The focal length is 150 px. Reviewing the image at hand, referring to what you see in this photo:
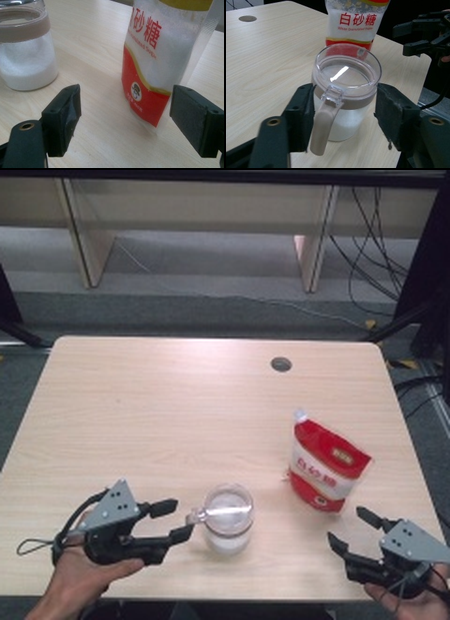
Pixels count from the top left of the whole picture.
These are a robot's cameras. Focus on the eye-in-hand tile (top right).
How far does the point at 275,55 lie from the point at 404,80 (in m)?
0.294

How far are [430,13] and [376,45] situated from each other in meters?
0.159

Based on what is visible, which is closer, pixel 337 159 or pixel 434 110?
pixel 337 159

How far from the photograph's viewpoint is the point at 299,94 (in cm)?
9.0

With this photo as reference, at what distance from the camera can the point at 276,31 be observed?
1.316ft

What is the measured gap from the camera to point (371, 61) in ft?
0.630

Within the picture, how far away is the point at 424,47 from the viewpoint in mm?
270

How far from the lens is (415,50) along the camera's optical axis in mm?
270

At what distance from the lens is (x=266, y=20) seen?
43.6 cm

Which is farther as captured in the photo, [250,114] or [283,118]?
[250,114]

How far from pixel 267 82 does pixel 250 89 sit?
0.031 metres

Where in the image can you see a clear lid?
[345,71]

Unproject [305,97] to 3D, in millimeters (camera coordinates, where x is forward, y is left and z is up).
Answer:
(87, 19, -8)

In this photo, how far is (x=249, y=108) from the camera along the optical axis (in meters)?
0.223

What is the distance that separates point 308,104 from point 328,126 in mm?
60

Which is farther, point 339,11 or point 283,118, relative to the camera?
point 339,11

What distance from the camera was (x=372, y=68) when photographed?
188 mm

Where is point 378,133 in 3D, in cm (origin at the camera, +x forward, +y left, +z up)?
(23.5, -6.3, -7.7)
